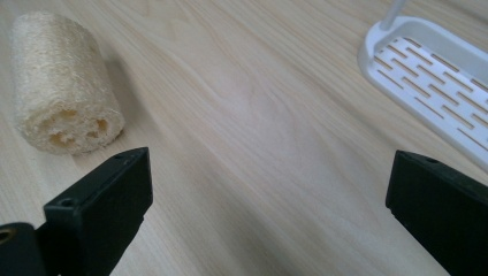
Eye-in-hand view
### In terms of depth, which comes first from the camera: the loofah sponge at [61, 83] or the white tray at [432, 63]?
The loofah sponge, by the look of it.

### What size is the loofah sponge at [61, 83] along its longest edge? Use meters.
Roughly 0.09 m at its longest.

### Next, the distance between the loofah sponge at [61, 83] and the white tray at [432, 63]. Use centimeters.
It comes to 24 cm.

